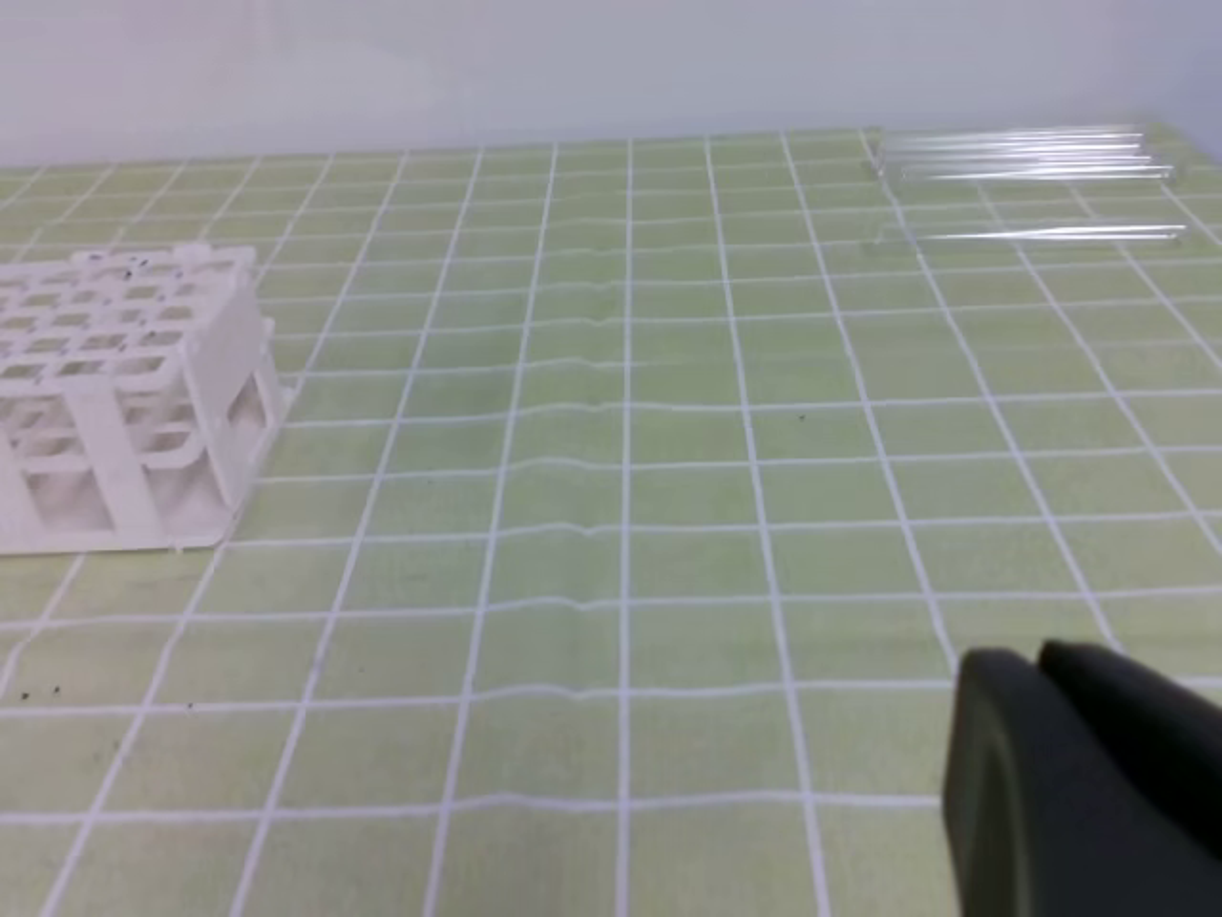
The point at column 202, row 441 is 3 cm above the table.
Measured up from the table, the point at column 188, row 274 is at 6 cm.
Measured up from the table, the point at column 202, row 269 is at 6 cm.
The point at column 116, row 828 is 0 cm above the table.
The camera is 23 cm above the table.
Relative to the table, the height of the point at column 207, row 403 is 4 cm.
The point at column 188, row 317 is 6 cm above the table.
